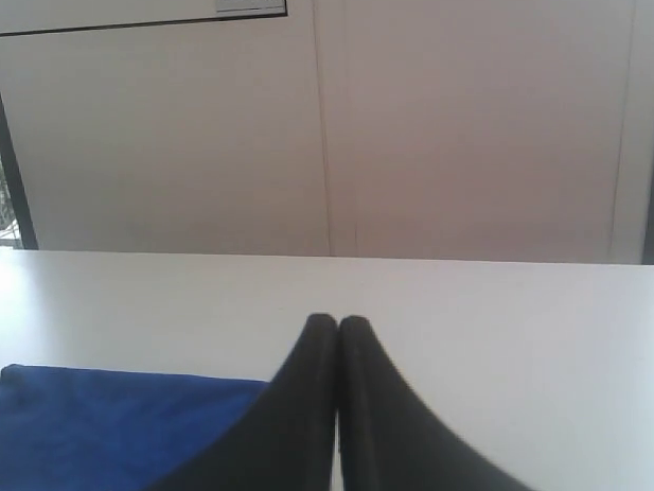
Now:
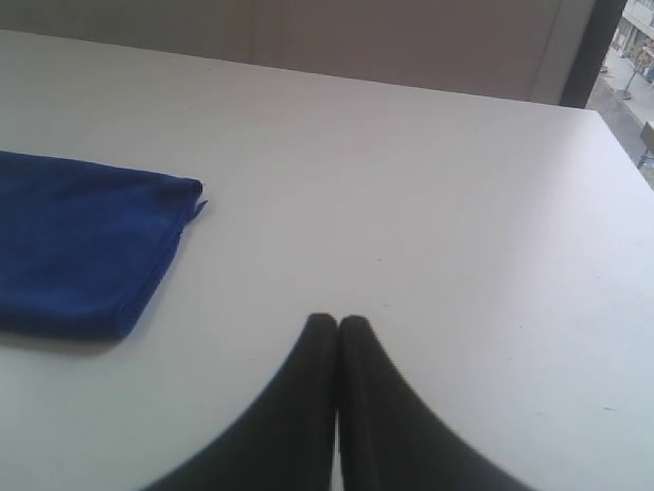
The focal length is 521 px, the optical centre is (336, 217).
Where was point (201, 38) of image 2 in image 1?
[287, 240]
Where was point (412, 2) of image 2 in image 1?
[474, 190]
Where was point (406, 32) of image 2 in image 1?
[472, 215]
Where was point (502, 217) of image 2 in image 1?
[602, 405]
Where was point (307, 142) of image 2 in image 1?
[390, 334]
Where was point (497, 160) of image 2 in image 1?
[585, 338]
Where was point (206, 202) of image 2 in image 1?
hidden
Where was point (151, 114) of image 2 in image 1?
[246, 319]
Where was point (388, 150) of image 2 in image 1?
[470, 336]
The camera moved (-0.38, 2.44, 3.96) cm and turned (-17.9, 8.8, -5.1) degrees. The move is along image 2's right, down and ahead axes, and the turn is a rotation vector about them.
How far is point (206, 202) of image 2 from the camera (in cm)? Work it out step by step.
Match in image 1: hidden, so can't triangulate
Depth by eye ≈ 42.8 cm
